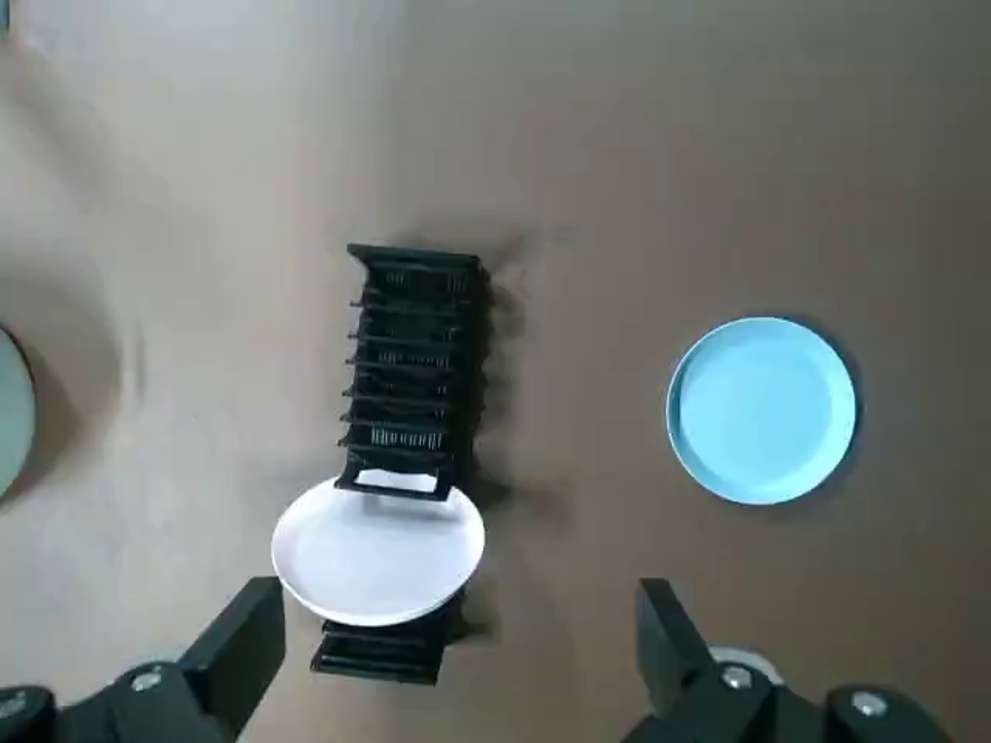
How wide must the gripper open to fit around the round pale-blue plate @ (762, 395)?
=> Roughly 18 centimeters
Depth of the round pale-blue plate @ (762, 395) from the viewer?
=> Roughly 60 centimeters
